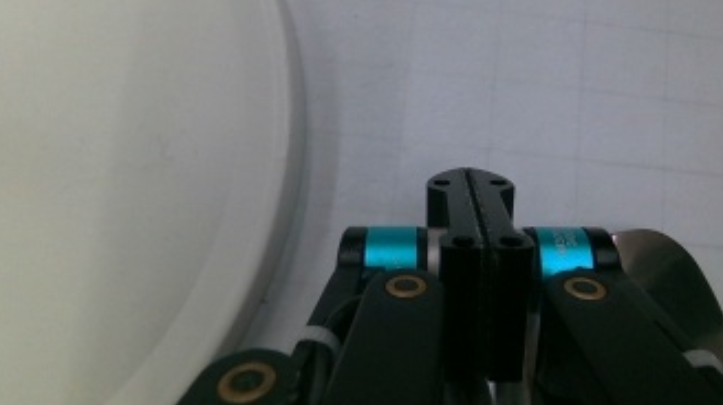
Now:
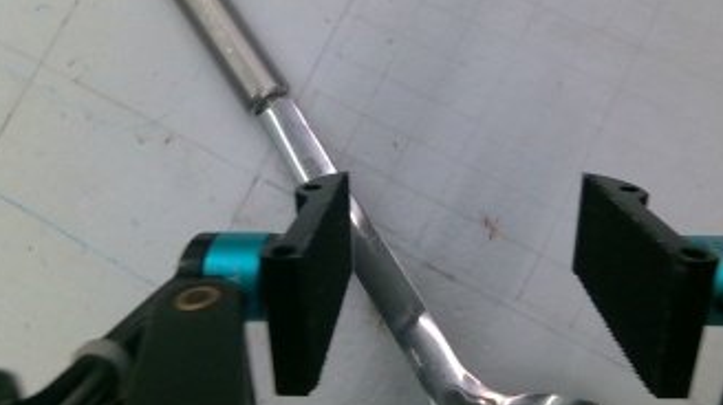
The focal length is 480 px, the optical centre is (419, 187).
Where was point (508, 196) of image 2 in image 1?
out of view
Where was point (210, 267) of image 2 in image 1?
on the gripper
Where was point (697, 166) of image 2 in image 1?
out of view
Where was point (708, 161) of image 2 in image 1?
out of view
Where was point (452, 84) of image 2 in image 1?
out of view
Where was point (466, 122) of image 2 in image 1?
out of view
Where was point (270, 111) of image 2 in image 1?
out of view
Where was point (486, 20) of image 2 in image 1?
out of view
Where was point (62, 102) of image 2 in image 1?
out of view
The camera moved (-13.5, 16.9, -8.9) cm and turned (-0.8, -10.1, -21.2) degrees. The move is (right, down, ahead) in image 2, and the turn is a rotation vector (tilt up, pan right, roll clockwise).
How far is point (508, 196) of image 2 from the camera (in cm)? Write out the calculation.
In image 1: out of view, so can't triangulate
Estimated depth ≈ 20.5 cm
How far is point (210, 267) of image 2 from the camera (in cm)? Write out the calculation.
In image 1: it moves with the camera, so can't triangulate
Estimated depth ≈ 7.7 cm
